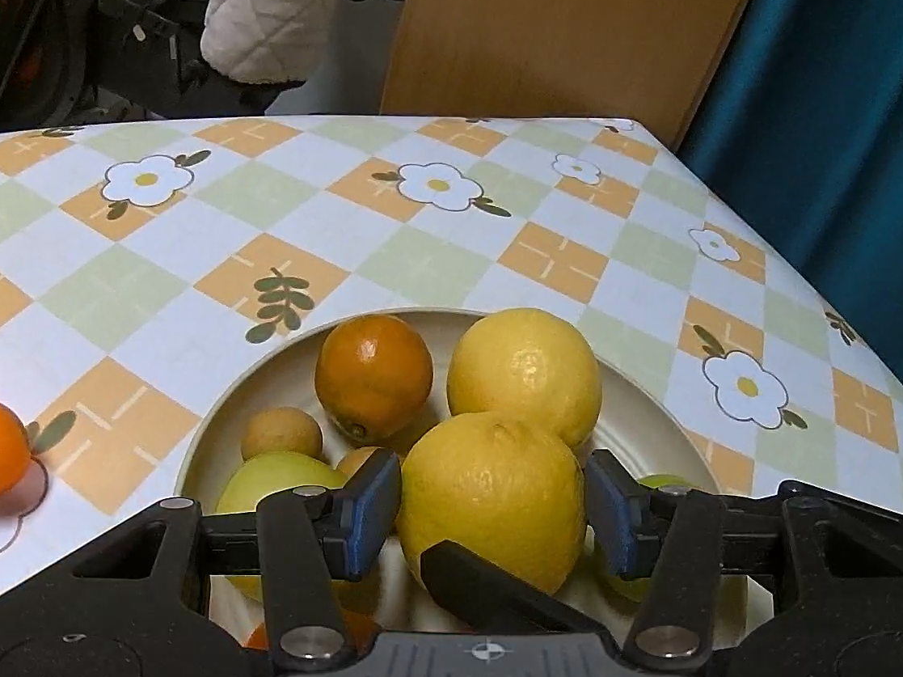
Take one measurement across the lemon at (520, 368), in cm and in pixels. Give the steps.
Actual size ≈ 5.5 cm
Edges: (454, 349), (601, 392)
Size in the image = √((601 − 454)² + (392 − 349)²) = 153 px
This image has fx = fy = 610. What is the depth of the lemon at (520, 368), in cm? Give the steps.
Distance = focal length × actual size / size in the image = 610 × 5.5 / 153 = 21.9 cm
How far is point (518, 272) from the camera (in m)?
0.335
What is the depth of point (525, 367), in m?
0.204
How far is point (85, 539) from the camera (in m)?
0.164
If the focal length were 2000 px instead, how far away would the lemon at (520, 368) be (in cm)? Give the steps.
Distance = focal length × actual size / size in the image = 2000 × 5.5 / 153 = 71.9 cm
